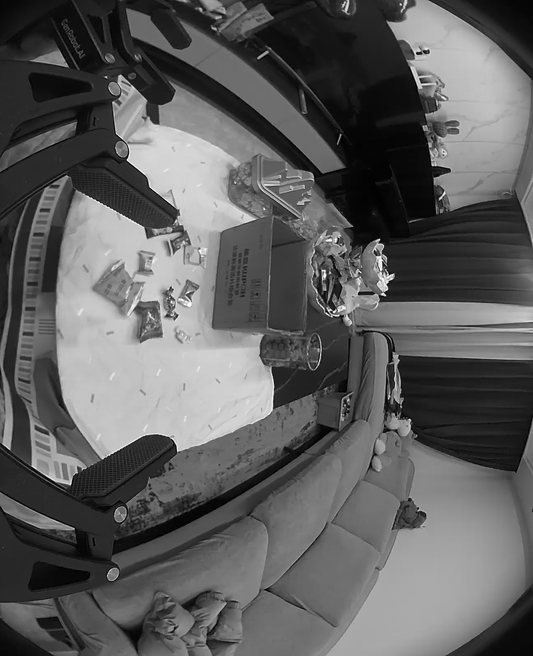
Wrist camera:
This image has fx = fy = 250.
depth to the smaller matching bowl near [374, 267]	71.5 centimetres
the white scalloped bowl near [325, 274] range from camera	74.6 centimetres
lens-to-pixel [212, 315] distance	55.8 centimetres
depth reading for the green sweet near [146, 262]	41.5 centimetres
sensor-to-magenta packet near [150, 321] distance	41.1 centimetres
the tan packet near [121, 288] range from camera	36.2 centimetres
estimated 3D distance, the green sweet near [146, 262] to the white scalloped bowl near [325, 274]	53.7 centimetres
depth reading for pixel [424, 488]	181.4 centimetres
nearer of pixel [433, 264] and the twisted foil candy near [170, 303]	the twisted foil candy near [170, 303]
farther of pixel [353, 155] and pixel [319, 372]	pixel [353, 155]
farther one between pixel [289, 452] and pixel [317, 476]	pixel [289, 452]
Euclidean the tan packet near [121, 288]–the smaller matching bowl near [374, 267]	70.6 centimetres
